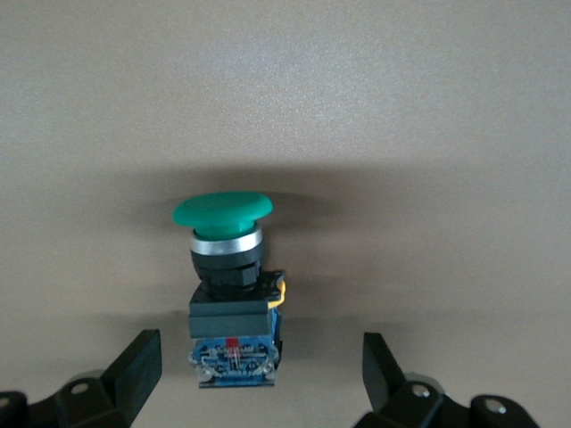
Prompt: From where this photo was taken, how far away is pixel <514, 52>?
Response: 5.4 in

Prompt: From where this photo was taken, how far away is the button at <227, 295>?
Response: 5.5 in

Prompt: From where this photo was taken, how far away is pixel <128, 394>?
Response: 4.7 in

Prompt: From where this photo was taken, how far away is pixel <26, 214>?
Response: 6.3 in

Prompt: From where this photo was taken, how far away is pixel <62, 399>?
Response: 4.0 in

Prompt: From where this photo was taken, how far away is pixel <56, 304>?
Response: 6.7 in

